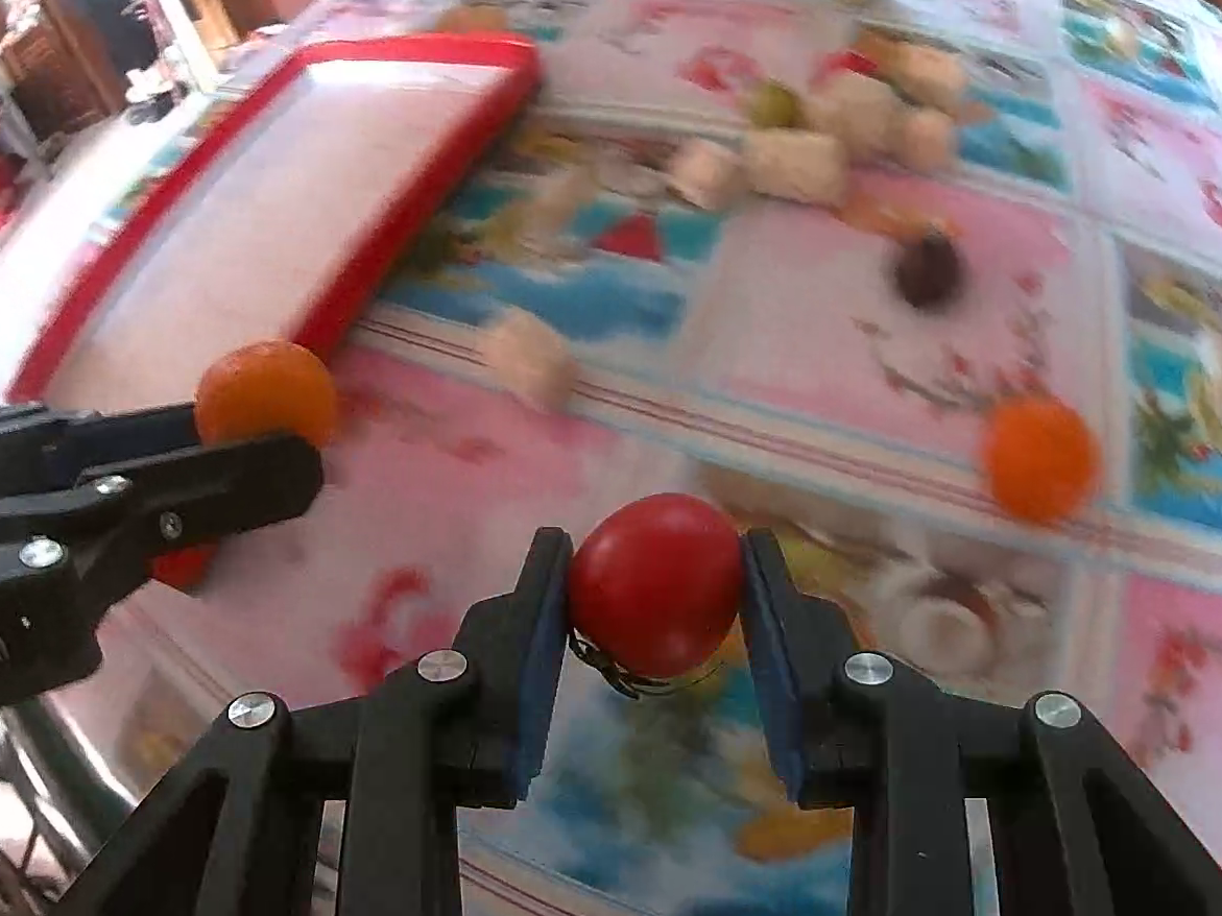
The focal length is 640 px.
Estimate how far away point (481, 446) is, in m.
0.20
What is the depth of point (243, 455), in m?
0.11
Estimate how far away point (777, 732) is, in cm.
7.5
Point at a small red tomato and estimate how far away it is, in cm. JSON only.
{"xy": [654, 584], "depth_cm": 10.3}
